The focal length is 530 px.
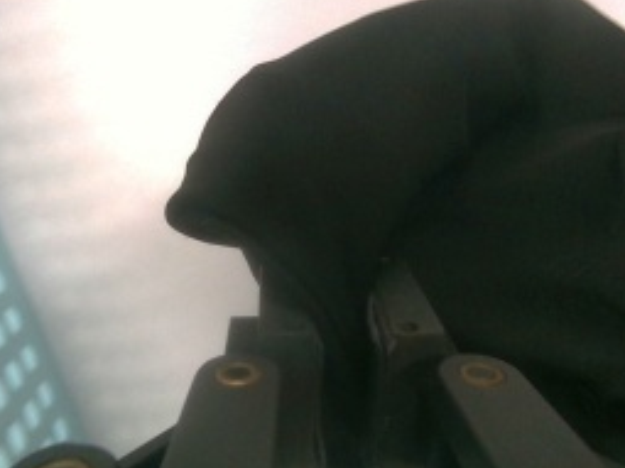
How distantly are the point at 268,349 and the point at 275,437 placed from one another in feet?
0.070

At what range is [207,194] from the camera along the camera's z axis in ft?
0.306

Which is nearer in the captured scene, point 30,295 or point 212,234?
point 212,234

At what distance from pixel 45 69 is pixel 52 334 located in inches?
4.03

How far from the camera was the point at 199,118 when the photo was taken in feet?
0.670

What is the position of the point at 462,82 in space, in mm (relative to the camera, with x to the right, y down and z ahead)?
(39, -40, 145)

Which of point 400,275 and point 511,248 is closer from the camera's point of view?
point 400,275

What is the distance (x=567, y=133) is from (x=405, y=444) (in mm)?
131

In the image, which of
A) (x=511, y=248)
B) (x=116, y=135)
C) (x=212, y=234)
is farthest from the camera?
(x=116, y=135)

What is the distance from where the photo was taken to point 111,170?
201mm

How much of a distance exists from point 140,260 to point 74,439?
7.6 centimetres

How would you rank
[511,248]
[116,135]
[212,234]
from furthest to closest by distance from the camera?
[116,135], [511,248], [212,234]

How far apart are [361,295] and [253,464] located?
0.047 meters

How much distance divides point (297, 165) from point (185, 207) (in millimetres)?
23

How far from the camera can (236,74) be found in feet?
0.670

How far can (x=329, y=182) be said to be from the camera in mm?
106

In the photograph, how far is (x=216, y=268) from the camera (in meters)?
0.213

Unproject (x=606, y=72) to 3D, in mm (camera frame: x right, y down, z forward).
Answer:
(92, -51, 175)

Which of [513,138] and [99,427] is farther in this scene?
[99,427]

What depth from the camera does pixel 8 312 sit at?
0.596 ft

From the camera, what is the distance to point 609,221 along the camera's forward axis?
0.172 metres

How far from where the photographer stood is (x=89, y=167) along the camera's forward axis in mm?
199

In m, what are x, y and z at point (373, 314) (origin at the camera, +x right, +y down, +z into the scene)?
(0.010, 0.014, 0.089)
